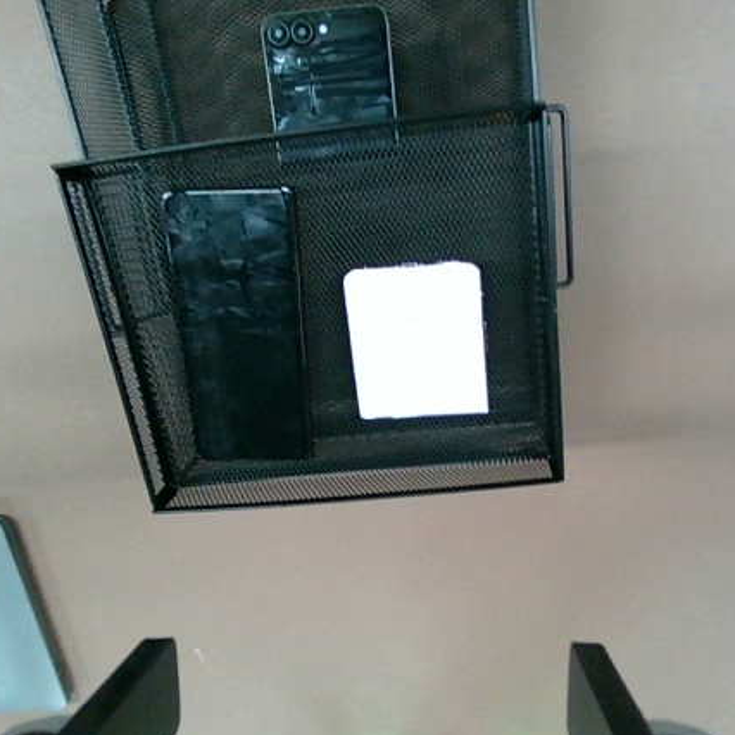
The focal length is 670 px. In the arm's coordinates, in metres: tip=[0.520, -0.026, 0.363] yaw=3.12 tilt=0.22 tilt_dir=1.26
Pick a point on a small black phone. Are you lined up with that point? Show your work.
Small black phone: at (233, 237)
Spot straight below the gripper: (425, 395)
Gap right in the image ≈ -0.103 m
Gap up in the image ≈ 0.086 m
Image right, in the arm's axes = (cos(yaw), sin(yaw)) = (cos(3.12), sin(3.12)) = (-1.000, 0.022)
Image up, in the arm's axes = (-sin(yaw), cos(yaw)) = (-0.022, -1.000)
Move = gap right · image right + gap up · image up = -0.103 · (-1.000, 0.022) + 0.086 · (-0.022, -1.000) = (0.101, -0.088) m
New position = tip + move = (0.520, -0.026) + (0.101, -0.088) = (0.621, -0.114) m
Length of the move = √(0.101² + (-0.088)²) = 0.134 m
Lined up (within 0.02 m)? 0.134 ≥ 0.02, so no
